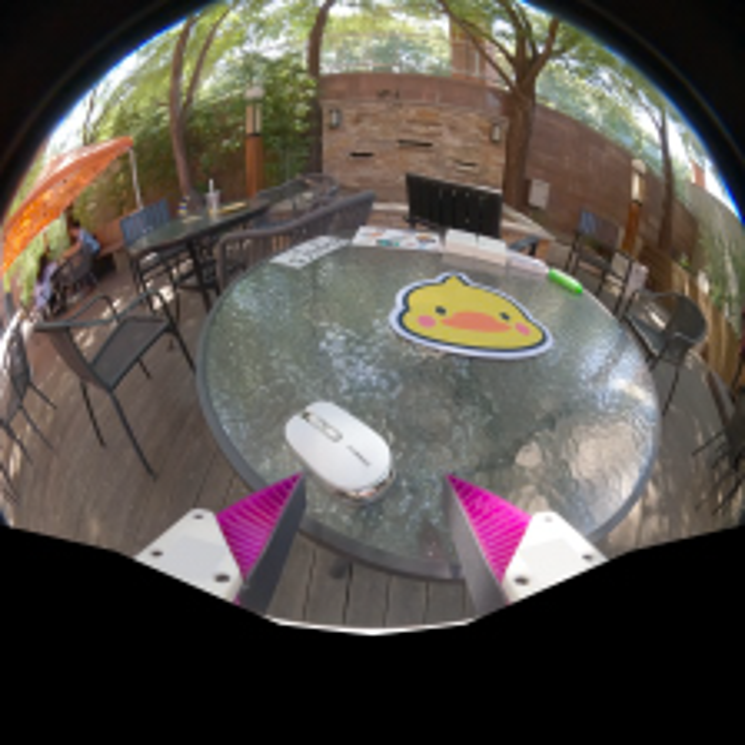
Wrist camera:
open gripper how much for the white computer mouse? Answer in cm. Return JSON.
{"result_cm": 5.4}

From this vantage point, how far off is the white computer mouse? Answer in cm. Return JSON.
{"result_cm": 21.2}

